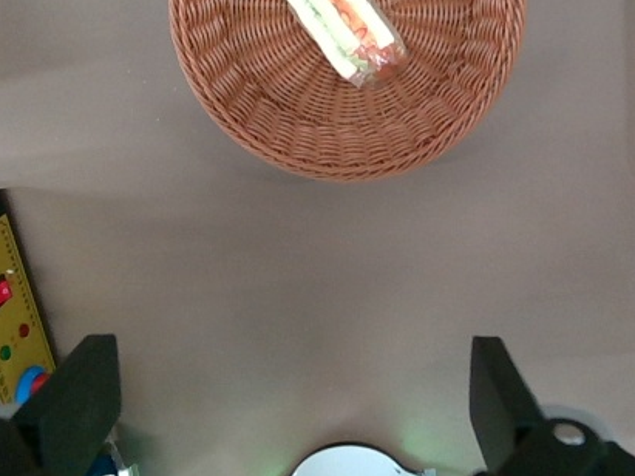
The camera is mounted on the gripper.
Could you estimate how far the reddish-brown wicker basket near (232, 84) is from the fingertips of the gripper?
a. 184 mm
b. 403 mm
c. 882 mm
b
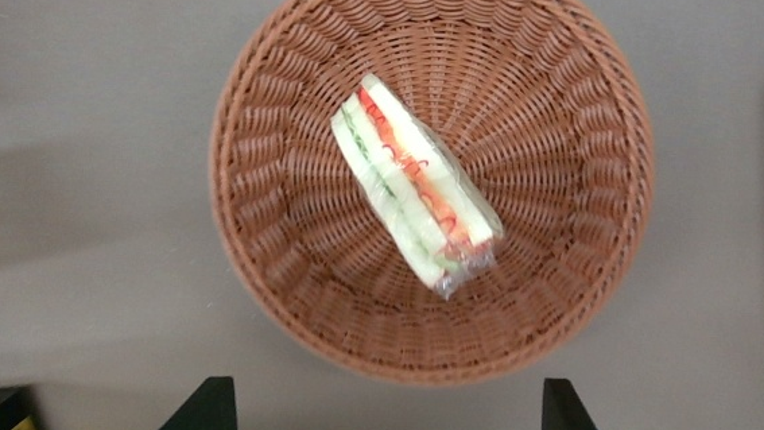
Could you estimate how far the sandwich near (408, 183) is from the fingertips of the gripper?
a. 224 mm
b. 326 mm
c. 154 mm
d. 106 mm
c
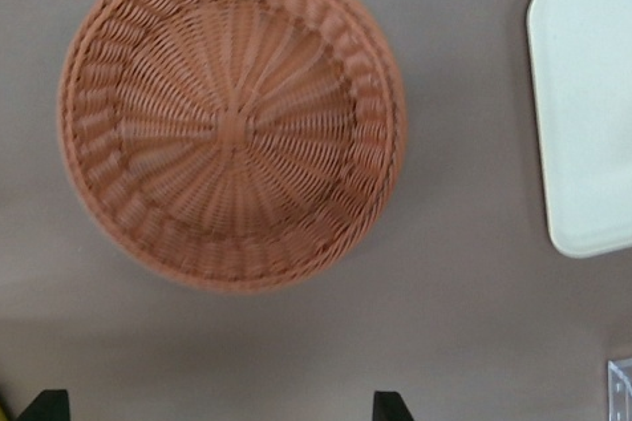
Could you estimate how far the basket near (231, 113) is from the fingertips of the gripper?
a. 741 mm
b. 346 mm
b
